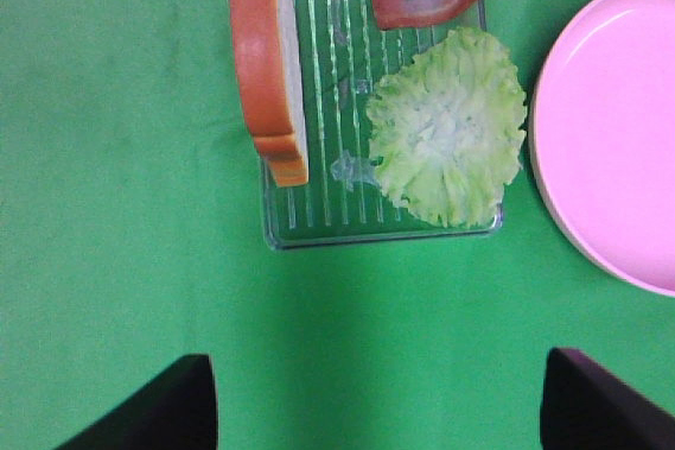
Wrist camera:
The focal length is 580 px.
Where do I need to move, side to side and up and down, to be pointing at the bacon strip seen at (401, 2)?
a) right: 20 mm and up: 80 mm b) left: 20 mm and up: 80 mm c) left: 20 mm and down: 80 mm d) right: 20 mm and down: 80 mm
a) right: 20 mm and up: 80 mm
